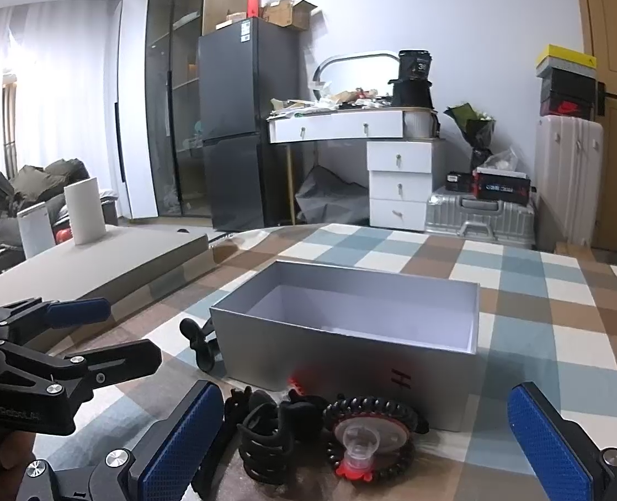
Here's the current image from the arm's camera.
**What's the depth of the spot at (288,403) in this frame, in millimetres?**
187

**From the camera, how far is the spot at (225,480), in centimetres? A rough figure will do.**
16

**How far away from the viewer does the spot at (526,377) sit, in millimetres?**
212

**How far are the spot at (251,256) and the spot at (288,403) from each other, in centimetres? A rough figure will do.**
35

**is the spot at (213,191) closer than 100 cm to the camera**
Nope.

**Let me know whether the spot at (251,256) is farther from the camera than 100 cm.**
Nope.

